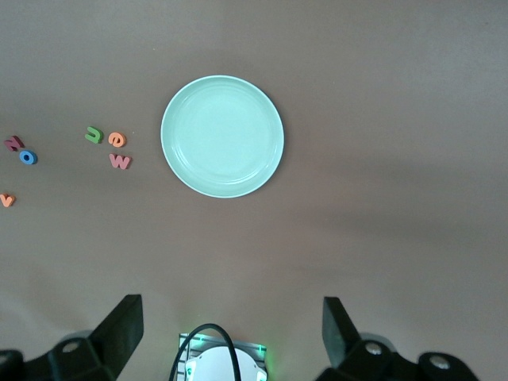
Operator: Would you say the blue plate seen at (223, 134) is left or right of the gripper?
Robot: left
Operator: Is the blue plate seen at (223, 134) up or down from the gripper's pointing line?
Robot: up
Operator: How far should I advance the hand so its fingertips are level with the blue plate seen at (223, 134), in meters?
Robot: approx. 0.364 meters
